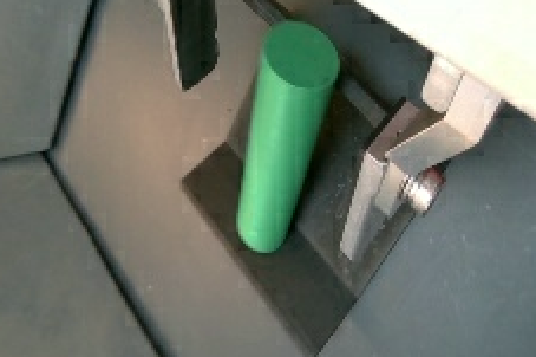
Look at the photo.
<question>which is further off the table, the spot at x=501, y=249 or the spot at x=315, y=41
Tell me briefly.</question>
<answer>It's the spot at x=315, y=41.</answer>
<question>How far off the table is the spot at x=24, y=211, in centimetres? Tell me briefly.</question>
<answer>Its height is 3.2 centimeters.</answer>
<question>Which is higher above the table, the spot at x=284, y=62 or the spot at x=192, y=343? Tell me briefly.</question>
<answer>It's the spot at x=284, y=62.</answer>
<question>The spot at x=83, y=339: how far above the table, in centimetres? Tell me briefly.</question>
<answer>It's 3.8 centimeters up.</answer>
